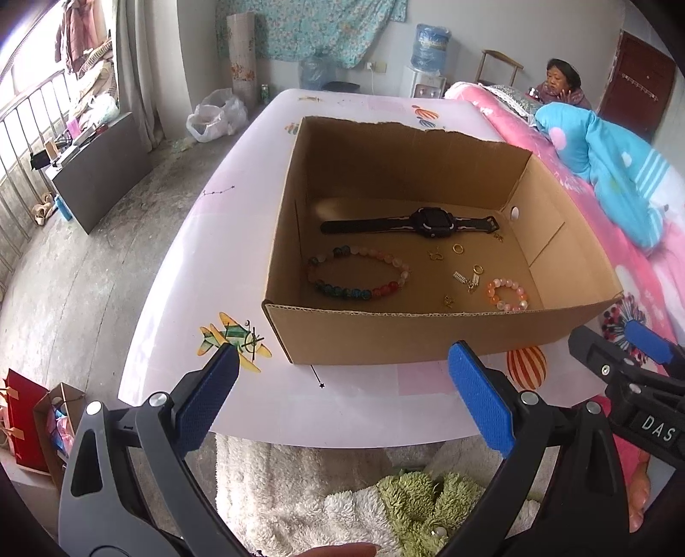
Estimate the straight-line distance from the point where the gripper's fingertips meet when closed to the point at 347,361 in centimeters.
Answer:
7.1

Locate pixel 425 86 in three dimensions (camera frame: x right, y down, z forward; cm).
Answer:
(57.3, -132.3, 145.5)

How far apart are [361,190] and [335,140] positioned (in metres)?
0.076

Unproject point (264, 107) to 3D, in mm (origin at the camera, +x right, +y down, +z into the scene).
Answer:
(-576, -1195, 1561)

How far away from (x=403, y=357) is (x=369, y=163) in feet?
0.689

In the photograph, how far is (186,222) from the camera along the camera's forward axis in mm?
289

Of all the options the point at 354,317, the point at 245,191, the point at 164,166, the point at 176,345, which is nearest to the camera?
the point at 354,317

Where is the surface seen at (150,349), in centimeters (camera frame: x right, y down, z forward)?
(-18.8, 7.4, 19.6)

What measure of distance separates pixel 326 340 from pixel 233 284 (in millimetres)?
137

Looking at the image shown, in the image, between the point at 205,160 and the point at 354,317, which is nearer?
the point at 354,317

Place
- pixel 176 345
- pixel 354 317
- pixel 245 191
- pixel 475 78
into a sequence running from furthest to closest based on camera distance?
pixel 475 78, pixel 245 191, pixel 176 345, pixel 354 317

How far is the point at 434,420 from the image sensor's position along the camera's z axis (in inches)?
7.28

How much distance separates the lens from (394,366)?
0.211 meters

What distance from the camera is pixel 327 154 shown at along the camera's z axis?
0.269 m

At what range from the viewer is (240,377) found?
0.644 ft

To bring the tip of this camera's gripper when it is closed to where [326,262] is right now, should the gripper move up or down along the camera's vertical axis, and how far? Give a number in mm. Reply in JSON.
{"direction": "up", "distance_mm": 46}

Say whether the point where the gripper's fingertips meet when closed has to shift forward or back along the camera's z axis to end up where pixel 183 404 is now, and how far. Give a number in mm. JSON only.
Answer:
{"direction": "back", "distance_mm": 68}

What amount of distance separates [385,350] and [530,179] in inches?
11.35

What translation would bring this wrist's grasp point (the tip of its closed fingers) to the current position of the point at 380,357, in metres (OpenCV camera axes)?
(0.027, 0.028, 0.057)

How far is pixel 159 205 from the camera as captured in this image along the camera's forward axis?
3.182ft

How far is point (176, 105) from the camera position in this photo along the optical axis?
113.8 cm

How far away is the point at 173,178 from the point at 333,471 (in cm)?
141.2

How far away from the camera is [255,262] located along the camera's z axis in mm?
261

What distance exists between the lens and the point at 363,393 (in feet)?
0.647

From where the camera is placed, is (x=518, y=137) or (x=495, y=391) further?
(x=518, y=137)

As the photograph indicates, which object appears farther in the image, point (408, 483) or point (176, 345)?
point (176, 345)

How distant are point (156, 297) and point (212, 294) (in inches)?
2.79
